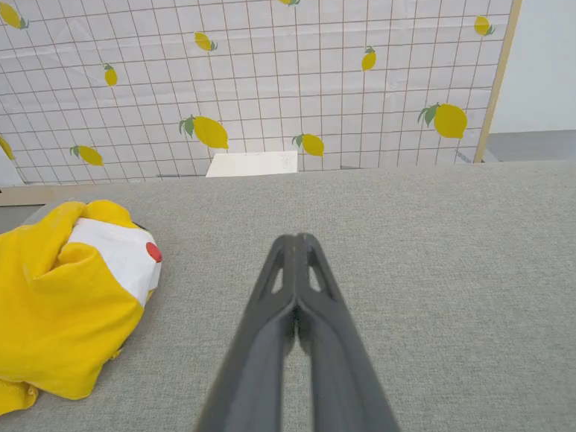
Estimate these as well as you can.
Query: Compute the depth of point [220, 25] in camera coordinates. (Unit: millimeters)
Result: 768
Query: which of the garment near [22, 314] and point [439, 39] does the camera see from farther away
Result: point [439, 39]
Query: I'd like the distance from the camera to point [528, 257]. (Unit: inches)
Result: 11.3
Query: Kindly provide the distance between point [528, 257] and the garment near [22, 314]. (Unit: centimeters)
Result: 36.3
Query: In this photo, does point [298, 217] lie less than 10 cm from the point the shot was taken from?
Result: No.
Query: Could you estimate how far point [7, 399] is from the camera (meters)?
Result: 0.218
